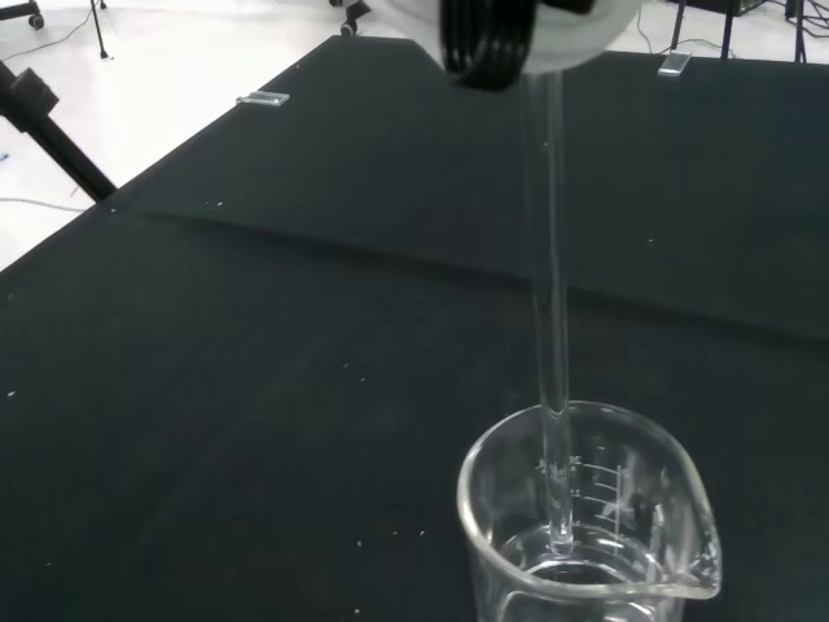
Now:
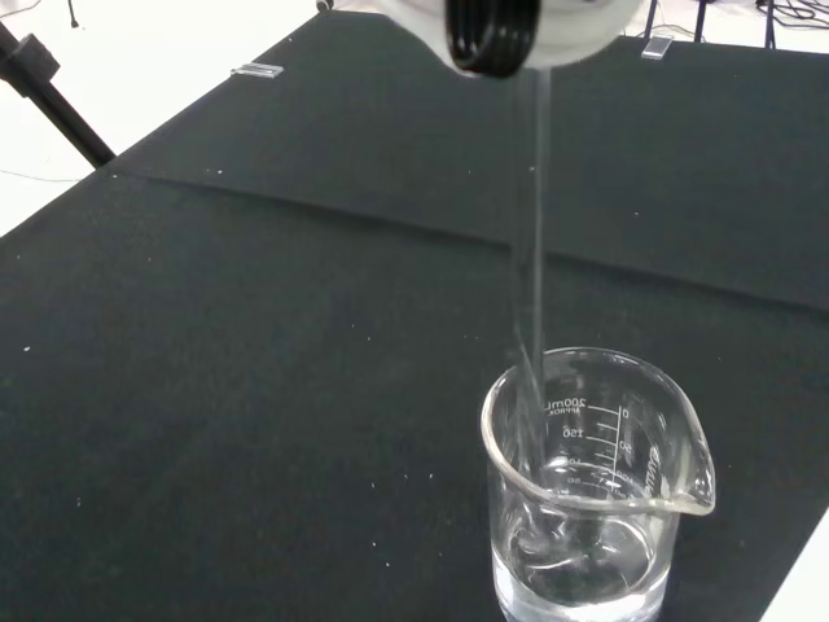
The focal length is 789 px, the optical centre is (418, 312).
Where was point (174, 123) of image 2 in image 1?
[177, 155]
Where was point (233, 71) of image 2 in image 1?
[239, 100]
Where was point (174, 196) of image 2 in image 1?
[172, 230]
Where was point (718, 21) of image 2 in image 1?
[747, 34]
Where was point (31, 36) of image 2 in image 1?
[29, 71]
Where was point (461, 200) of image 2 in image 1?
[466, 229]
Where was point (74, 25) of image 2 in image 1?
[103, 55]
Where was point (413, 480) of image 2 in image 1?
[405, 537]
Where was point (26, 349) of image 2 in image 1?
[11, 393]
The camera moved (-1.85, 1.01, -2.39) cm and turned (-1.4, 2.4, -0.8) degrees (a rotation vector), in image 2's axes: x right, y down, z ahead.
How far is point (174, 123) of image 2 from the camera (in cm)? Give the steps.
Same point in image 1: (177, 155)
Lens distortion: small
Corrected for the turn = (177, 155) rotated by (1.4, -2.4, 0.8) degrees = (141, 129)
Disparity in x = 141 - 174 = -33 px
Pixels from centre = 141 - 418 = -277 px
Depth = (focal length * move right - pixels from centre * move ahead) / disparity = (789 * (-1.85) - (-277) * (-2.39)) / (-33) = (-1459.65 - 662.03) / (-33) = -2121.68 / (-33) = 64.3 cm
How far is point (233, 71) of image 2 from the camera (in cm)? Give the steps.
Same point in image 1: (239, 100)
Lens distortion: small
Corrected for the turn = (239, 100) rotated by (1.4, -2.4, 0.8) degrees = (206, 74)
Disparity in x = 206 - 233 = -27 px
Pixels from centre = 206 - 418 = -212 px
Depth = (focal length * move right - pixels from centre * move ahead) / disparity = (789 * (-1.85) - (-212) * (-2.39)) / (-27) = (-1459.65 - 506.68) / (-27) = -1966.33 / (-27) = 72.8 cm
